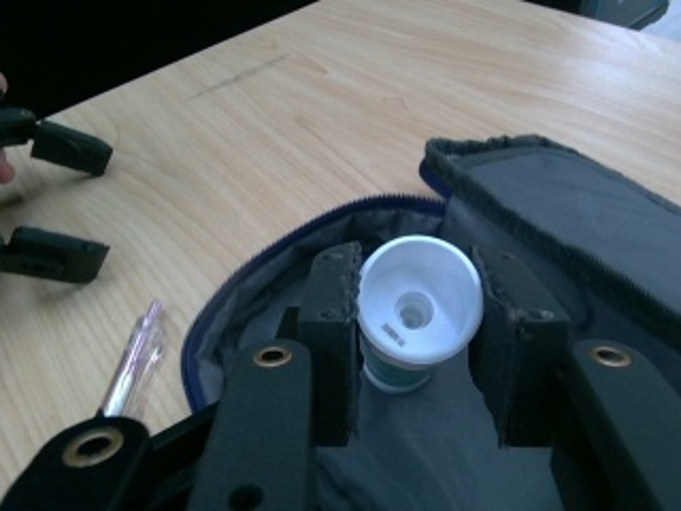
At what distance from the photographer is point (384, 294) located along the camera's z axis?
9.1cm

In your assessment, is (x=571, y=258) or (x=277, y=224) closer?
(x=571, y=258)

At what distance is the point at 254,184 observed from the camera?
28.2cm

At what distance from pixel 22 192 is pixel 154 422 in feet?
0.686

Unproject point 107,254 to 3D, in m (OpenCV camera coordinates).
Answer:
(-0.126, -0.001, 0.261)

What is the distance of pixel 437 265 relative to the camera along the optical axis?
0.091 meters

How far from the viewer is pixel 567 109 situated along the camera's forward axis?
0.286 meters

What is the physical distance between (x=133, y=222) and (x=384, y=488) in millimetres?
208

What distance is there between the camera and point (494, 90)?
31.2 centimetres

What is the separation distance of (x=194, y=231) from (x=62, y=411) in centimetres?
10.6

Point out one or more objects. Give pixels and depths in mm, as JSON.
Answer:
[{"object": "small white-capped tube", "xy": [416, 314], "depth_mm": 90}, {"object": "open pencil case", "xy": [607, 256], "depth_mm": 148}]

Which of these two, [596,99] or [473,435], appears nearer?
[473,435]

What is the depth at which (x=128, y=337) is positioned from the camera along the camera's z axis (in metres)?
0.221

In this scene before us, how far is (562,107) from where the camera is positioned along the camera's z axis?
0.945 feet

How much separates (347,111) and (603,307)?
224mm

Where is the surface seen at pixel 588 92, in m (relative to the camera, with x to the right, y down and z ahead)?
(0.165, -0.108, 0.294)

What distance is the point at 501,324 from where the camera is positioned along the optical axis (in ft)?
0.251
